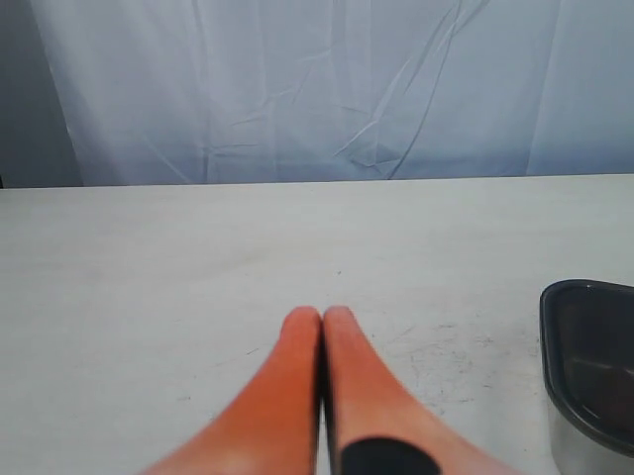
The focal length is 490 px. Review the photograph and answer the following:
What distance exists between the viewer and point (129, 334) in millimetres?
415

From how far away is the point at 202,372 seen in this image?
0.376 m

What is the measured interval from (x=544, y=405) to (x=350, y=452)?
1.123ft

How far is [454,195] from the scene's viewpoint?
2.182 ft

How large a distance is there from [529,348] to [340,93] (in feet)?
1.452

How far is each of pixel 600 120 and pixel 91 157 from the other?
77.3 centimetres

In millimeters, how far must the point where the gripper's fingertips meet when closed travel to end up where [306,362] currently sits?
31

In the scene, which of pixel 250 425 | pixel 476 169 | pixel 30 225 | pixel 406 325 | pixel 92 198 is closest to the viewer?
pixel 250 425

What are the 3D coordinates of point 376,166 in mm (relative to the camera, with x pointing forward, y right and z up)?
(767, 95, 76)

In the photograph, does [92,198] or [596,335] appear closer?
[596,335]

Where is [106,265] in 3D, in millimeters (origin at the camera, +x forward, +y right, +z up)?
(509, -218, -52)

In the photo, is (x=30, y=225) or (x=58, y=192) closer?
(x=30, y=225)

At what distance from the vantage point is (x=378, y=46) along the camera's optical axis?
681mm

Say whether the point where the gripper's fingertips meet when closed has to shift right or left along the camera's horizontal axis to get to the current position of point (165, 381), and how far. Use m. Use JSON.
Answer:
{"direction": "left", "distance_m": 0.115}

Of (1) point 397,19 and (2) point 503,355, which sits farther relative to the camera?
(1) point 397,19

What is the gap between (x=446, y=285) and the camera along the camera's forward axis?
1.567ft

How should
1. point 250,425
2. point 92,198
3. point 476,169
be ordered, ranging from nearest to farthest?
point 250,425 → point 92,198 → point 476,169

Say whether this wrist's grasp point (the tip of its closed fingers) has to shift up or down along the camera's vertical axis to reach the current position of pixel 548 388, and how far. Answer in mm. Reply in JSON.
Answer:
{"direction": "down", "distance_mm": 71}

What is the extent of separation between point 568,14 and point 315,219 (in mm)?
452

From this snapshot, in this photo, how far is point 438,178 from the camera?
0.783 m

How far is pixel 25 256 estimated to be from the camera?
525mm

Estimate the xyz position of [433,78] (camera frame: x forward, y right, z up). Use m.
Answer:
(0.707, 0.169, 0.197)

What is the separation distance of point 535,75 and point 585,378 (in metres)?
0.488

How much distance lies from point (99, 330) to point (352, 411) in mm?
401

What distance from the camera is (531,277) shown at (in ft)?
1.609

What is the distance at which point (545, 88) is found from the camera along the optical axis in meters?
0.724

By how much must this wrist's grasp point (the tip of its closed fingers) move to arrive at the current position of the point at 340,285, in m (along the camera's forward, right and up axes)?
(0.358, 0.022, -0.037)
